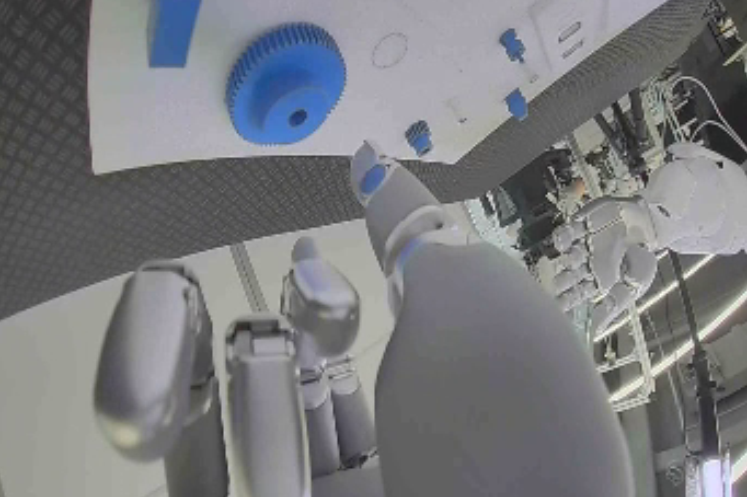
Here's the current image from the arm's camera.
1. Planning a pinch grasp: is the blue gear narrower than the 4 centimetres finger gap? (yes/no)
no
